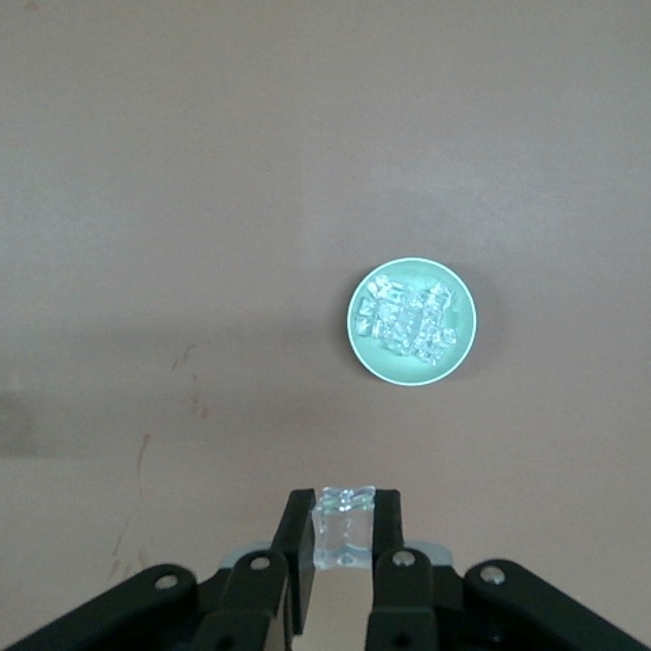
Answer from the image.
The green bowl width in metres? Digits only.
0.135
